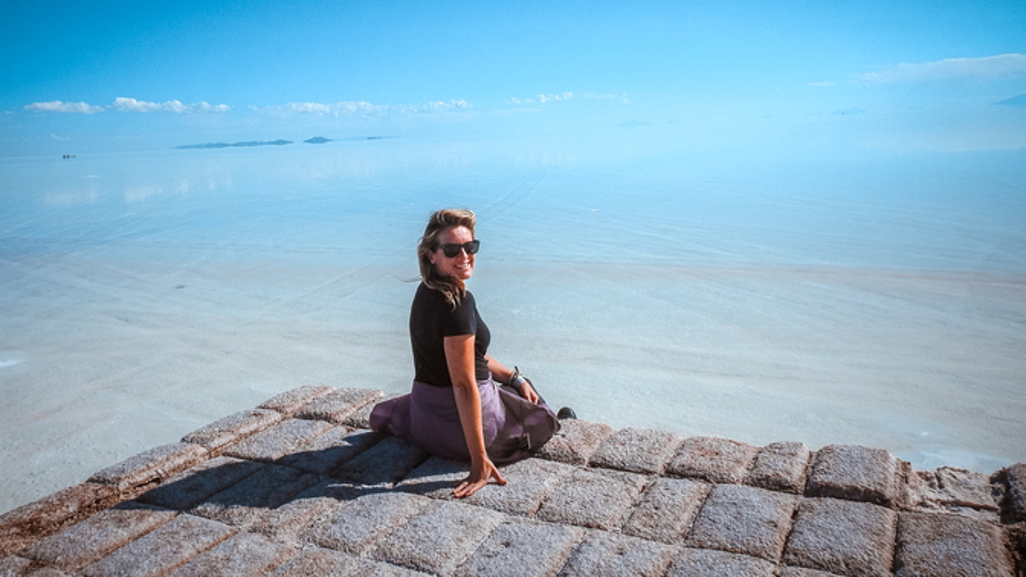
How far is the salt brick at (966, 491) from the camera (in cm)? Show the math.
Endpoints: (936, 483), (999, 494)
Physical span ≈ 33.3 cm
Span in the image = √((999 - 936)² + (494 - 483)²) = 64 px
Focal length ≈ 650 px
Distance from the camera = focal length × physical span / span in the image = 650 × 33.3 / 64 = 338.2 cm
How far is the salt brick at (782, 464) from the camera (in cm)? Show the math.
Endpoints: (754, 459), (807, 470)
Physical span ≈ 30.3 cm
Span in the image = √((807 - 754)² + (470 - 459)²) = 54 px
Distance from the camera = focal length × physical span / span in the image = 650 × 30.3 / 54 = 364.7 cm
